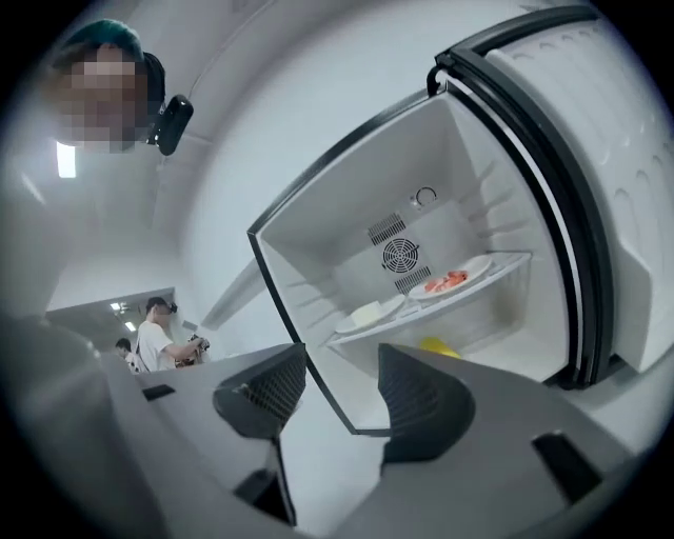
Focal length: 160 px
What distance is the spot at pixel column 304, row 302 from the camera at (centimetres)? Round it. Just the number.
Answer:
29
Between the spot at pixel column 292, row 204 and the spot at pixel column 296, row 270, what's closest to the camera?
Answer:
spot at pixel column 292, row 204
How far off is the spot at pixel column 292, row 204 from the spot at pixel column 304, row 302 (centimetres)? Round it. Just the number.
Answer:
17
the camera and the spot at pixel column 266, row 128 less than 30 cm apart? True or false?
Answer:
false
